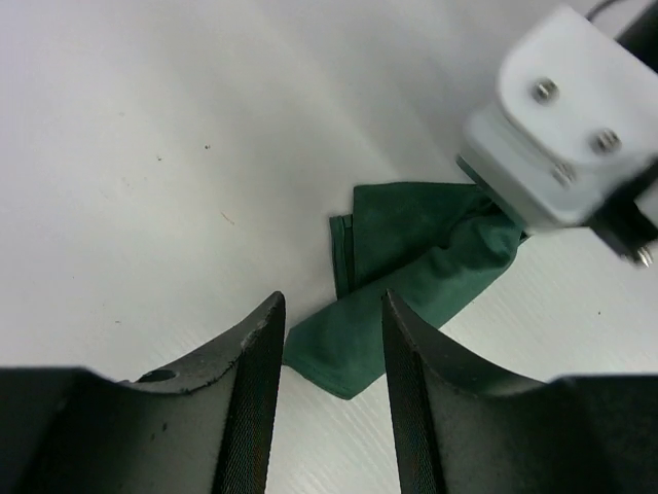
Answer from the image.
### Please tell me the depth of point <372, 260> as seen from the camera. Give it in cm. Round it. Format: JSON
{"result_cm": 25}

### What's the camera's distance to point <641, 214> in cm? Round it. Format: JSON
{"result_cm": 10}

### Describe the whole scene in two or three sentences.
A folded dark green cloth lies on a pale surface marked with a few small specks. Two black gripper fingers reach in from the bottom of the view. At the upper right, a blurry white mechanical part with metal screws partly covers the cloth.

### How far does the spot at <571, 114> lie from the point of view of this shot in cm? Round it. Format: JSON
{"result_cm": 10}

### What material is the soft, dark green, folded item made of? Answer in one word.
Fabric

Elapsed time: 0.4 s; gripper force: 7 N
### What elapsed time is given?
0.4 s

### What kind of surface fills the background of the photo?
It is a plain, pale surface with a few small dark specks on it.

